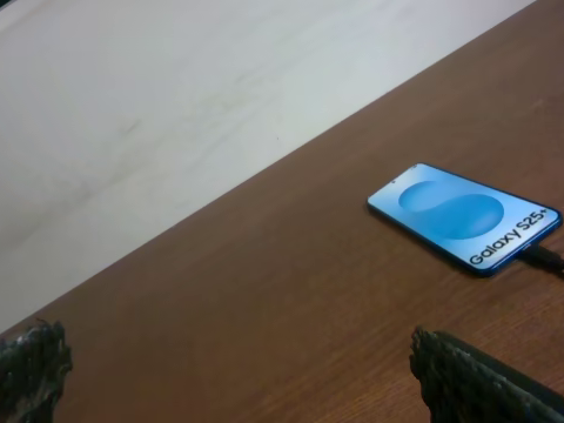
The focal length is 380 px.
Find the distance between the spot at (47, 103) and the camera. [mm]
About 517 millimetres
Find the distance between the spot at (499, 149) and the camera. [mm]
About 396 millimetres
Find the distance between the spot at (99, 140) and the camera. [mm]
About 554 millimetres
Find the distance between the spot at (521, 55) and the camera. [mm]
About 531 millimetres
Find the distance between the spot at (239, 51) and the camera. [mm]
About 559 millimetres
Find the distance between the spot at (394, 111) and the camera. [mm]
About 580 millimetres
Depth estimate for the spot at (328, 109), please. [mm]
About 632 millimetres
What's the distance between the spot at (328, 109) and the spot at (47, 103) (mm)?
About 426 millimetres
